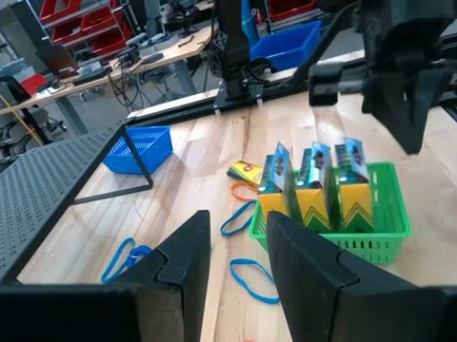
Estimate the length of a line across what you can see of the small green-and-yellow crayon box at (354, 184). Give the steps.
Real size ≈ 2.6 cm
Opposite edges: (339, 186), (368, 184)
Size in the image = √((368 − 339)² + (186 − 184)²) = 29 px
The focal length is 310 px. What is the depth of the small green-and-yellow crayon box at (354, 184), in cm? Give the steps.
Depth = focal length × real size ÷ size in the image = 310 × 2.6 ÷ 29 = 27.8 cm
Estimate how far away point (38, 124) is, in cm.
290.3
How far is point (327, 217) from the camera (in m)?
0.31
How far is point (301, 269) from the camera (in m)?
0.07
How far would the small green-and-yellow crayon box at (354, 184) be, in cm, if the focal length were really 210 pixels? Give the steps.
Depth = focal length × real size ÷ size in the image = 210 × 2.6 ÷ 29 = 18.8 cm
